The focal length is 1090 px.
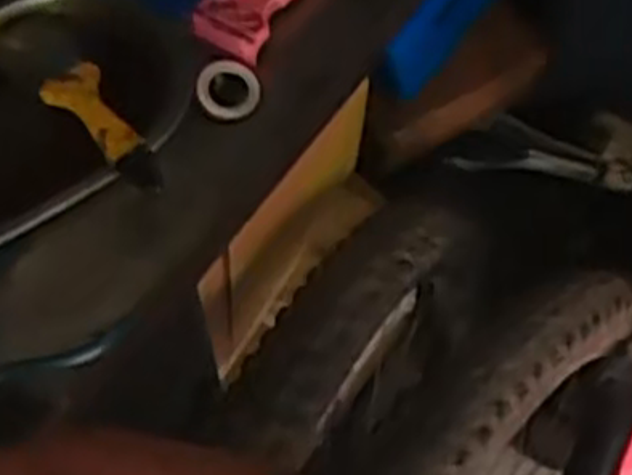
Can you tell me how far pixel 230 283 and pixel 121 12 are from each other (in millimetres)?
263

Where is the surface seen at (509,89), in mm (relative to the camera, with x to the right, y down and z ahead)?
(194, -149, 1091)

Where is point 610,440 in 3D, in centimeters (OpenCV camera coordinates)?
(29.1, 20.0, 110.8)

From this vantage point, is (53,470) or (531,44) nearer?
(53,470)

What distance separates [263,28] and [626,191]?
774 mm

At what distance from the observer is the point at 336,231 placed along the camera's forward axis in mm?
1060

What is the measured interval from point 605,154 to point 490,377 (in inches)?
25.06

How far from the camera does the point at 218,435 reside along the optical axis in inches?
27.93

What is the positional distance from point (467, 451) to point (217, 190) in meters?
0.232

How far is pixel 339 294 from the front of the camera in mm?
781

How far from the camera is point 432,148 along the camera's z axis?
1121 millimetres

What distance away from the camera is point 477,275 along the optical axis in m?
1.051

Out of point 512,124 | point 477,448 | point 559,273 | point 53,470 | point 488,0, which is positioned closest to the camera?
point 53,470

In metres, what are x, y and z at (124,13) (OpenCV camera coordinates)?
(-0.113, -0.131, 0.630)

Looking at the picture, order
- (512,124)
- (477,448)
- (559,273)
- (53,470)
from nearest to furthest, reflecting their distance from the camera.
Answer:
1. (53,470)
2. (477,448)
3. (559,273)
4. (512,124)

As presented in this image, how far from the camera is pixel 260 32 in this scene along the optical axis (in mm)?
643

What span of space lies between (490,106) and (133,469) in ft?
3.051

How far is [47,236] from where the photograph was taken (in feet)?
1.929

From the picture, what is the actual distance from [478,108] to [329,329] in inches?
15.98

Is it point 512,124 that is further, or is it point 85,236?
point 512,124

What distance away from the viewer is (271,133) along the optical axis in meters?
0.641

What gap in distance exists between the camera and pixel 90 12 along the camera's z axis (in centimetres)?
63.1
